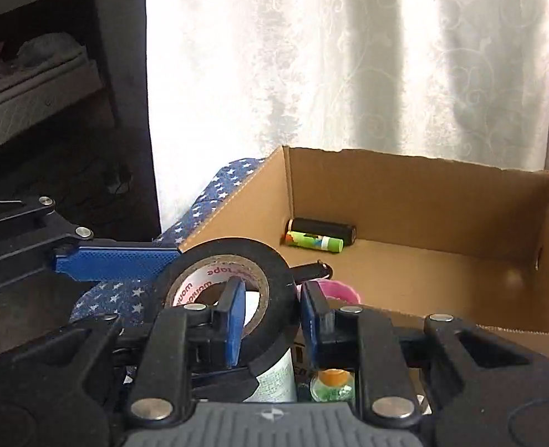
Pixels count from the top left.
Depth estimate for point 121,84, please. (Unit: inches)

Approximately 82.8 inches.

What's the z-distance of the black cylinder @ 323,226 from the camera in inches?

Approximately 18.5 inches.

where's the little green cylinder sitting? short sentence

It's in the cardboard box, next to a black cylinder.

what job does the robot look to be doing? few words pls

Probably packing items into a box

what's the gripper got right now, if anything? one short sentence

It has a roll of black tape between its fingers.

